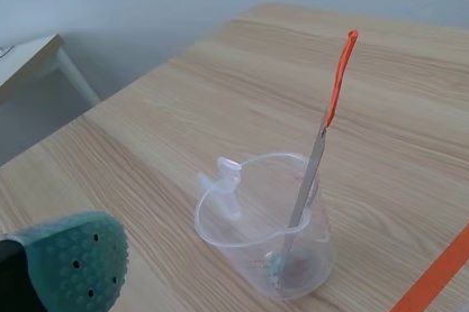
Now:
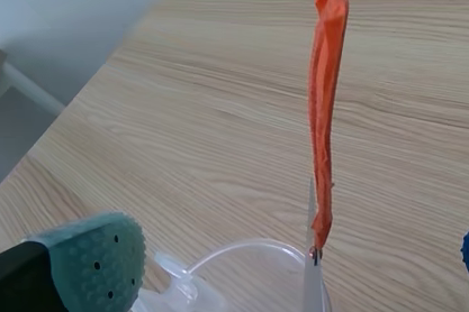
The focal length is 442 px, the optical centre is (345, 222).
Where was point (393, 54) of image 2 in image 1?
[378, 96]
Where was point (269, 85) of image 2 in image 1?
[291, 101]
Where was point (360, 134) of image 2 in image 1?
[346, 137]
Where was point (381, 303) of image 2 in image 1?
[339, 225]
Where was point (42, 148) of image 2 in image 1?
[97, 113]
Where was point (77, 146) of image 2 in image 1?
[130, 116]
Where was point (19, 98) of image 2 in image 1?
[60, 79]
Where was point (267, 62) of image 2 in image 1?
[292, 86]
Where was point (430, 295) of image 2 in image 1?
[368, 223]
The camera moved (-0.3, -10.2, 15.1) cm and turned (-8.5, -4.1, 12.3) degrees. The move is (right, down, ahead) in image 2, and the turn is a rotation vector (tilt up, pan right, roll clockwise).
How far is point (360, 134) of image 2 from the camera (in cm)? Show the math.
Match in image 1: (346, 137)
Lens distortion: small
With the camera's turn undone = (346, 137) rotated by (8.5, 4.1, -12.3) degrees = (352, 65)
Shift in y = 65 - 134 = -69 px
Pixels from centre = 65 - 222 = -157 px
Depth = (focal length × move down - pixels from centre × move ahead) / shift = (442 × (-10.2) - (-157) × 15.1) / (-69) = (-4508.4 - (-2370.7)) / (-69) = -2137.7 / (-69) = 31.0 cm
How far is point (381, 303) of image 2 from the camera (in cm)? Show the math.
Match in image 1: (339, 225)
Lens distortion: small
With the camera's turn undone = (339, 225) rotated by (8.5, 4.1, -12.3) degrees = (364, 157)
Shift in y = 157 - 303 = -146 px
Pixels from centre = 157 - 222 = -65 px
Depth = (focal length × move down - pixels from centre × move ahead) / shift = (442 × (-10.2) - (-65) × 15.1) / (-146) = (-4508.4 - (-981.5)) / (-146) = -3526.9 / (-146) = 24.2 cm
